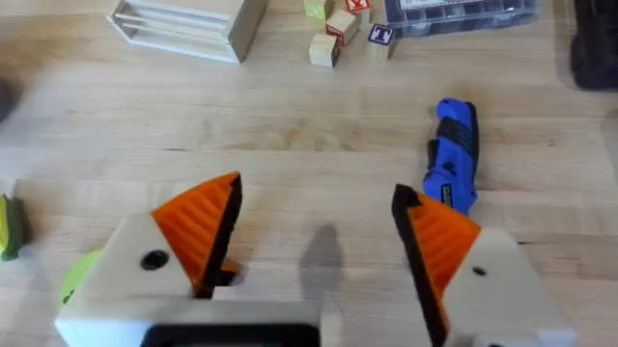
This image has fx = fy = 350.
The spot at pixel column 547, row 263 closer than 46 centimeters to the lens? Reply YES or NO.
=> YES
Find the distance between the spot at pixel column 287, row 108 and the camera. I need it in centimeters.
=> 46.2 centimeters
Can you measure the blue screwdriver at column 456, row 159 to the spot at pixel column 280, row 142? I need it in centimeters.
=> 20.8 centimeters
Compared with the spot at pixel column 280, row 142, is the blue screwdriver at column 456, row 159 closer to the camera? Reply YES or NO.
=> YES
